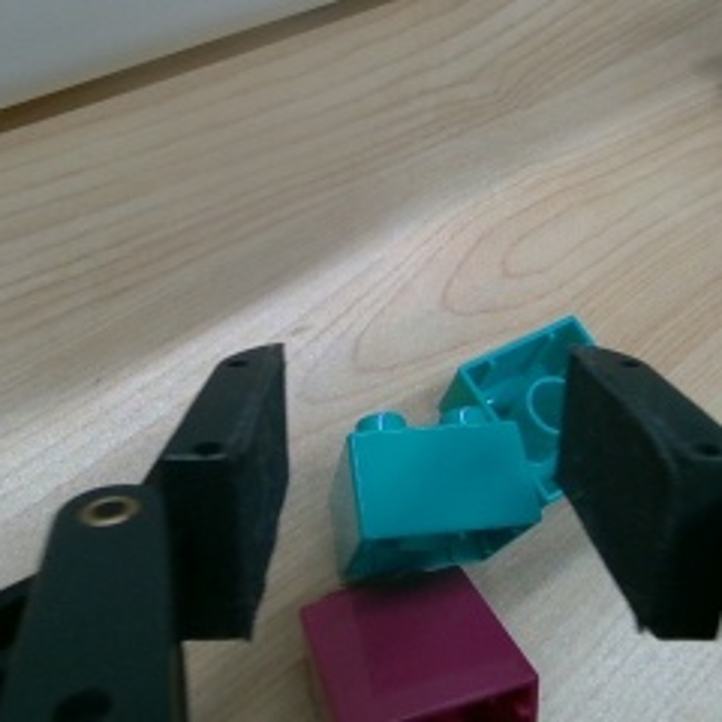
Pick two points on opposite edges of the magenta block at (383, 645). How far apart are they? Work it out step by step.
Actual span ≈ 3.4 cm
Edges: (308, 645), (515, 645)
Apparent span = 515 − 308 = 207 px
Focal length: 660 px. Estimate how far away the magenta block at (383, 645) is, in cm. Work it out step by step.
Distance = focal length × actual span / apparent span = 660 × 3.4 / 207 = 10.8 cm
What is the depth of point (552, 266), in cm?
17.9
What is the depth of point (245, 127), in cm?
18.6
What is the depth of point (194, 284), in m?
0.159
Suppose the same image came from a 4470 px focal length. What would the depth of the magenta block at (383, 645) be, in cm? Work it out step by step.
Distance = focal length × actual span / apparent span = 4470 × 3.4 / 207 = 73.4 cm
